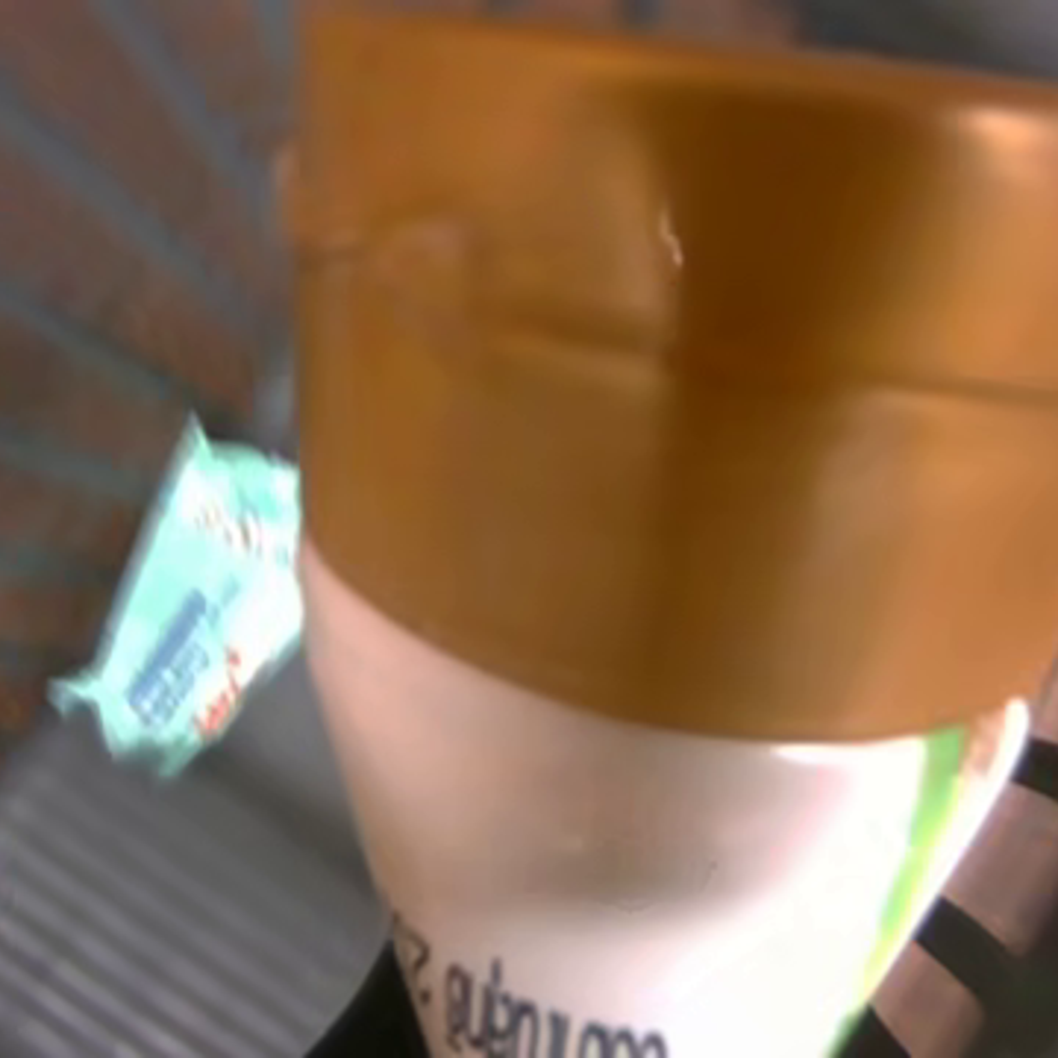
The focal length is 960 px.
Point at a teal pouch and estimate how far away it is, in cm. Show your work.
Pixel: (207, 615)
Edges: (124, 756), (279, 462)
Apparent size = √((279 − 124)² + (756 − 462)²) = 332 px
Actual size ≈ 13.1 cm
Distance = focal length × actual size ÷ apparent size = 960 × 13.1 ÷ 332 = 37.9 cm
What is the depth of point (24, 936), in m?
0.374
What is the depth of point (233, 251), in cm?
32.4
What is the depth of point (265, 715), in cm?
38.5
